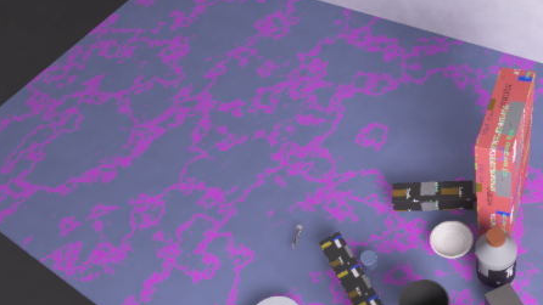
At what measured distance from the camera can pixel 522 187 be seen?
3.379ft

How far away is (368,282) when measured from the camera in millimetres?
996

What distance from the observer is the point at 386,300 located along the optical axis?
3.275ft

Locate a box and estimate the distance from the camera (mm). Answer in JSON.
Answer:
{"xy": [435, 196], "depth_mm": 1061}

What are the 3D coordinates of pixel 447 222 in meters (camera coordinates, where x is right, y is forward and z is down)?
(0.331, 1.032, 0.133)

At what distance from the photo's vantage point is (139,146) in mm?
1464

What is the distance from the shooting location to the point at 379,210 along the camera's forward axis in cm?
112.5

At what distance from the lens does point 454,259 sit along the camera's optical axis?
1.004m

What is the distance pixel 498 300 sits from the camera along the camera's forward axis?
2.822ft

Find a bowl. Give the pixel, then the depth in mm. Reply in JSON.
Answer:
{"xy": [451, 239], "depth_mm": 1027}

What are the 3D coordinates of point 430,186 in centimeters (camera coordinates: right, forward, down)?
(31.1, 107.9, 6.7)

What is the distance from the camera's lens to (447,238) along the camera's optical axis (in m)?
1.031

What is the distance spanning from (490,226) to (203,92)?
2.742 feet
